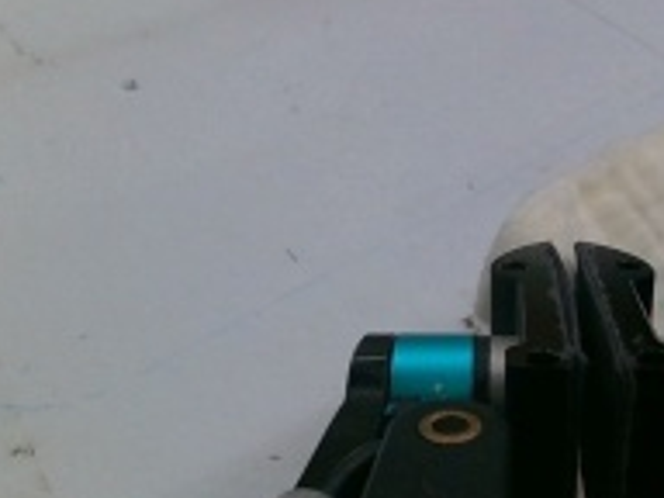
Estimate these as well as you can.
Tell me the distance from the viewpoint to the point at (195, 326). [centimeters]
21.5
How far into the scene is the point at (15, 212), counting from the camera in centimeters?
24.7
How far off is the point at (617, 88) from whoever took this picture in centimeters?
29.4
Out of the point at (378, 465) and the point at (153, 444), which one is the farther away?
point at (153, 444)
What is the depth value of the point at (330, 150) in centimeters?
26.6
